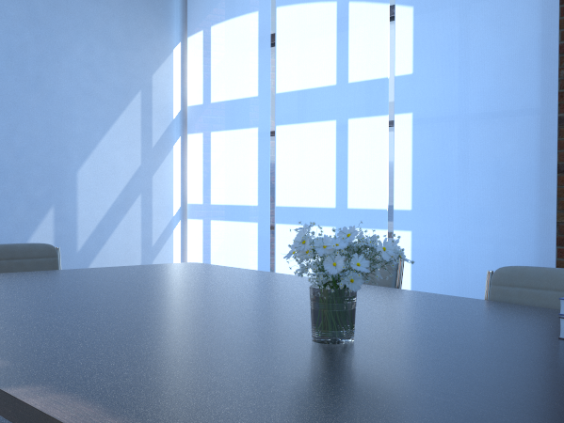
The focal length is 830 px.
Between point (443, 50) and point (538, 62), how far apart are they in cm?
69

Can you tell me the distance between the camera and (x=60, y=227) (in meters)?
6.83

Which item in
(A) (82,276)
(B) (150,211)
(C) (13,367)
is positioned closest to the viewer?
(C) (13,367)

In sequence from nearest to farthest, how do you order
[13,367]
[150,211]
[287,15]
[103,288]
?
[13,367] → [103,288] → [287,15] → [150,211]

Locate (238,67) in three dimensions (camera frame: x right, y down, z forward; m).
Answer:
(-0.35, -1.18, 6.81)

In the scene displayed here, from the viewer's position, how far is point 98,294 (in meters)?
3.02

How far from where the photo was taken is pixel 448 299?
2932 millimetres

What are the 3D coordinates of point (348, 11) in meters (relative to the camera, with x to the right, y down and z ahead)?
(0.46, -1.38, 5.78)

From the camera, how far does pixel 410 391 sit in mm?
1584

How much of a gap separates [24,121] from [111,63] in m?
0.93

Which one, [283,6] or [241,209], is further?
[241,209]

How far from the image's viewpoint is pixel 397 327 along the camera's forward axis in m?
2.32

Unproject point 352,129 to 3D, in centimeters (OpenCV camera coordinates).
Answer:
(49, -57, 576)

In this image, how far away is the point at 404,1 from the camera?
537 cm

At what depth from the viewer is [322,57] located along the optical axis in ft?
19.7

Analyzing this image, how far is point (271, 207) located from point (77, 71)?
2.02 metres

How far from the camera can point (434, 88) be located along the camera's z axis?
518 centimetres

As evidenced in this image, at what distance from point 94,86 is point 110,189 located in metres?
0.88

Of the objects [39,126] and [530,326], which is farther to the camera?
[39,126]

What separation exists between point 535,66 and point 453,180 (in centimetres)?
85

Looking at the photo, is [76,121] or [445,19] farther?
[76,121]

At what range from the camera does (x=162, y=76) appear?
739cm

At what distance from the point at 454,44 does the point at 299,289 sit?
2.45 m
